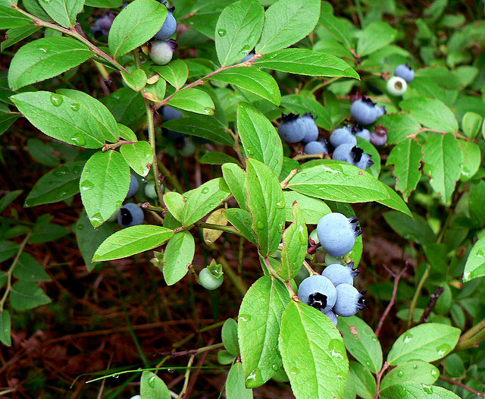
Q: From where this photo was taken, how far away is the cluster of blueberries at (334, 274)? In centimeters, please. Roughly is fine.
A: Around 13 cm
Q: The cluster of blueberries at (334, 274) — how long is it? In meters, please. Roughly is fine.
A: Around 0.02 m
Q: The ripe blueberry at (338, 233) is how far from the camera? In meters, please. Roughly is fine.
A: Around 0.13 m
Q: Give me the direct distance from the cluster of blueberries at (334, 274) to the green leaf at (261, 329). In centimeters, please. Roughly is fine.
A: Around 2 cm
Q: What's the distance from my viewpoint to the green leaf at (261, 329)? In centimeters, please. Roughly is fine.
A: Around 12 cm
